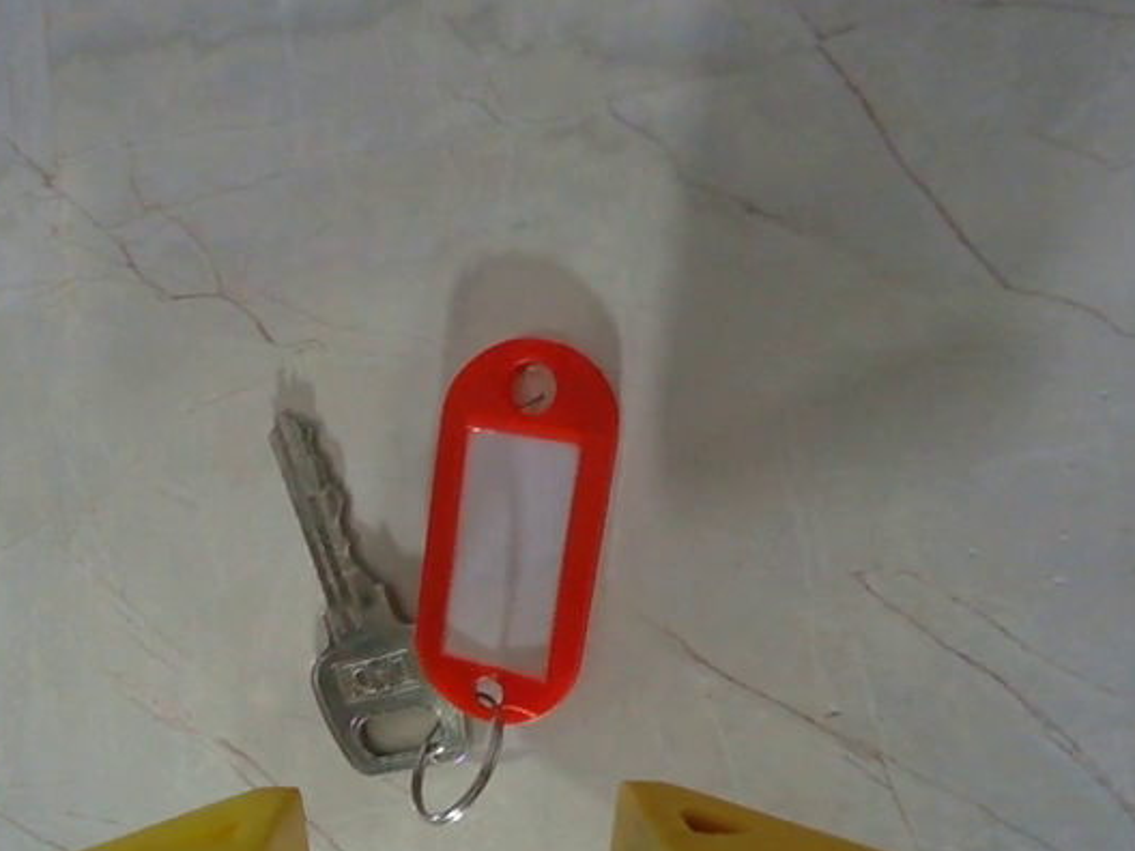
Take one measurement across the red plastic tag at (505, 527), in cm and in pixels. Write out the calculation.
Actual span: about 2.2 cm
Endpoints: (431, 517), (599, 541)
Apparent span = sqrt((599 - 431)^2 + (541 - 517)^2) = 170 px
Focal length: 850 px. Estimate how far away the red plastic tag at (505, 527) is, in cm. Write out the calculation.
Distance = focal length * actual span / apparent span = 850 * 2.2 / 170 = 11.0 cm
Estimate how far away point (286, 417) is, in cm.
12.1
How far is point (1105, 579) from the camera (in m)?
0.08
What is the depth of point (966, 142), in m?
0.08
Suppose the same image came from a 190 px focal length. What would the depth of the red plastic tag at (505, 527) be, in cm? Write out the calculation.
Distance = focal length * actual span / apparent span = 190 * 2.2 / 170 = 2.5 cm
